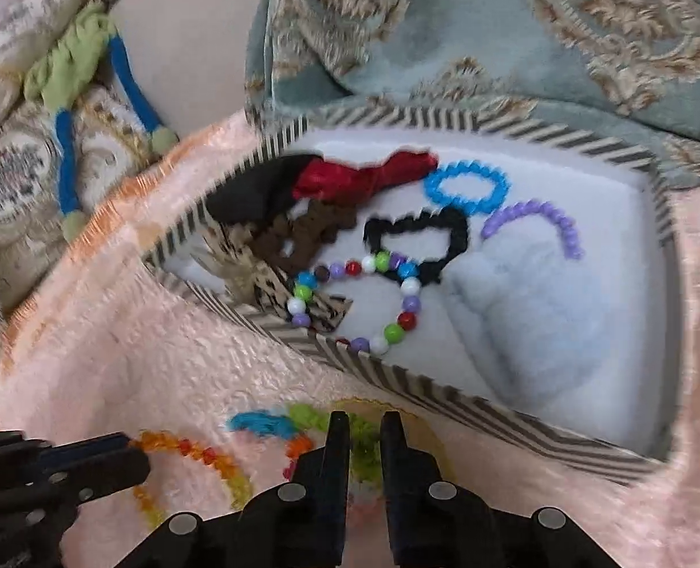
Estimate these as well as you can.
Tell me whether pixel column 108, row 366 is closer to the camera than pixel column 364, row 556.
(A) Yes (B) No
(B) No
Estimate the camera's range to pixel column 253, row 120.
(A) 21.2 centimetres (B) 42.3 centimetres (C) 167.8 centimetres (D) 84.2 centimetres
(B) 42.3 centimetres
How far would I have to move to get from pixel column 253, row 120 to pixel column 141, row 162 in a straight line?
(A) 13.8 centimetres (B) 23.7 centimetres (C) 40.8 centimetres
(C) 40.8 centimetres
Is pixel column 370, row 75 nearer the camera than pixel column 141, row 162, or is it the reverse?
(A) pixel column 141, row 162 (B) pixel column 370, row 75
(B) pixel column 370, row 75
